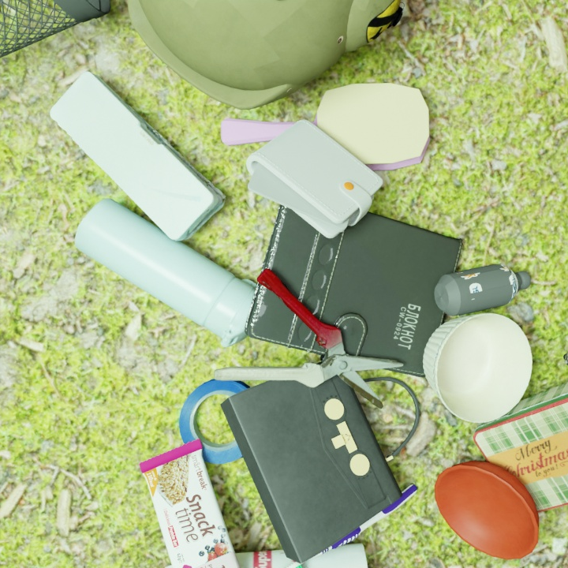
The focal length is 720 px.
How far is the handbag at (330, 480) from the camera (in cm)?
77.6
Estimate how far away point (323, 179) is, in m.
0.692
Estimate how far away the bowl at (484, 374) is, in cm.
77.2
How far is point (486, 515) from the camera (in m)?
0.763
